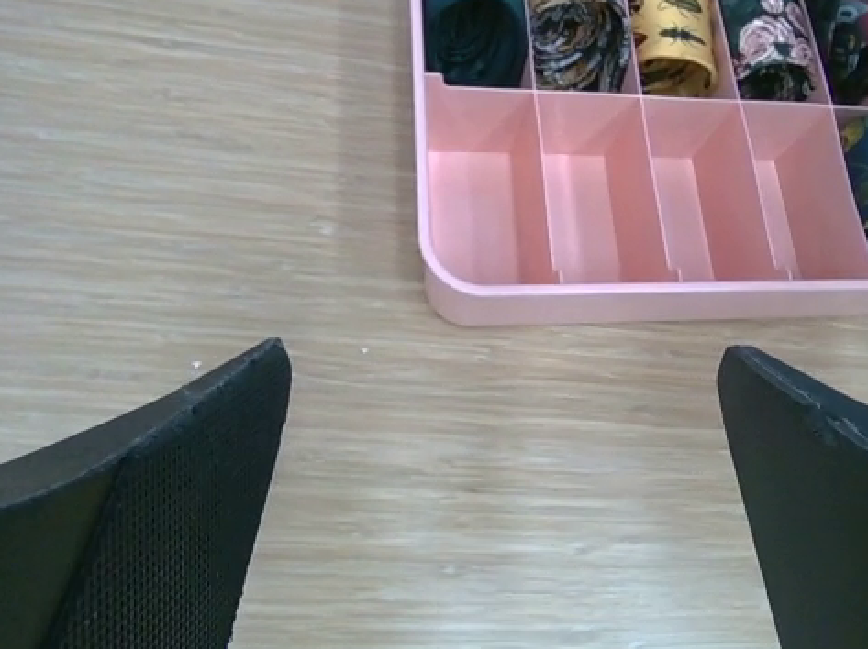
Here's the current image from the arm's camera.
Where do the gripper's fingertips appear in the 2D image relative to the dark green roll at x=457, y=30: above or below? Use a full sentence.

In the 2D image, the gripper's fingertips are below the dark green roll at x=457, y=30.

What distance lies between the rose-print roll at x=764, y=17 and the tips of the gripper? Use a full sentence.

Distance from the claw tips to the rose-print roll at x=764, y=17 is estimated at 0.33 m.

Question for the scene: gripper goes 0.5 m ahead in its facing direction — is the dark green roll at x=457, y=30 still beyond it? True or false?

false

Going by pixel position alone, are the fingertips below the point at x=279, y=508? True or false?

False.

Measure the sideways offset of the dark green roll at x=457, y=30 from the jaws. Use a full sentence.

In the left-right direction, the dark green roll at x=457, y=30 is displaced from the claw by 0.03 m to the left.

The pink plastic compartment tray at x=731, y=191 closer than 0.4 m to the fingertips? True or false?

true

